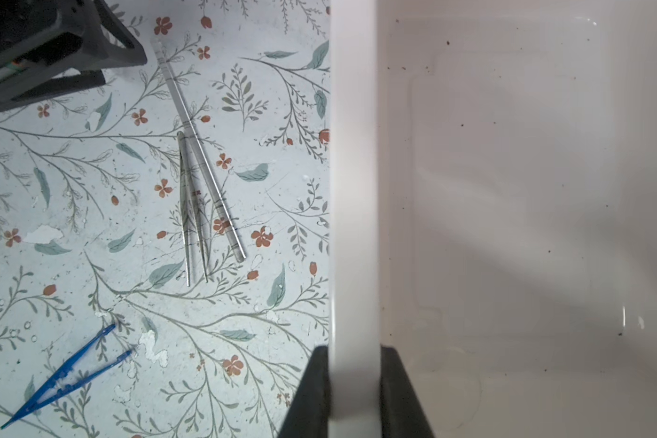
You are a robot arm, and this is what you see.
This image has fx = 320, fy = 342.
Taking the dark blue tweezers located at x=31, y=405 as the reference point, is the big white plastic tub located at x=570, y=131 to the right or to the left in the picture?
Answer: right
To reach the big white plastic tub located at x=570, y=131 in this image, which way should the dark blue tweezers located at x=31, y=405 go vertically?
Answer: up
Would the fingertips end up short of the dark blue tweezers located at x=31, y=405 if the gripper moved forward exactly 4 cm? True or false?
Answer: true
